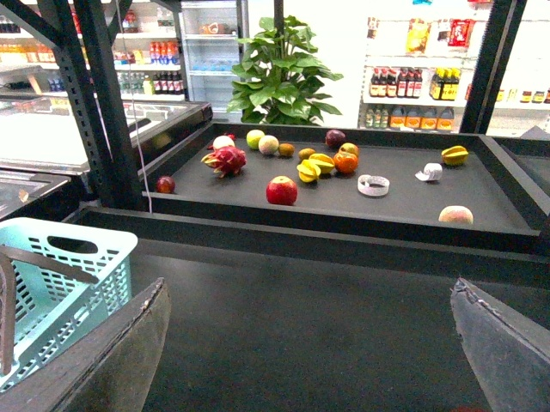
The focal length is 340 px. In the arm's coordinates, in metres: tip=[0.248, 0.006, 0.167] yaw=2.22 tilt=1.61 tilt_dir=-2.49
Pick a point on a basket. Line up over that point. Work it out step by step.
Basket: at (58, 324)
Where the gripper would land: below the image
Gap right in the image ≈ -0.288 m
Gap up in the image ≈ 0.229 m
Image right, in the arm's axes = (cos(yaw), sin(yaw)) = (cos(2.22), sin(2.22)) = (-0.605, 0.797)
Image up, in the arm's axes = (-sin(yaw), cos(yaw)) = (-0.797, -0.605)
Move = gap right × image right + gap up × image up = -0.288 × (-0.605, 0.797) + 0.229 × (-0.797, -0.605) = (-0.008, -0.368) m
New position = tip + move = (0.248, 0.006) + (-0.008, -0.368) = (0.240, -0.362) m
Length of the move = √((-0.008)² + (-0.368)²) = 0.368 m
Lined up before the move (within 0.02 m)? 0.368 ≥ 0.02, so no
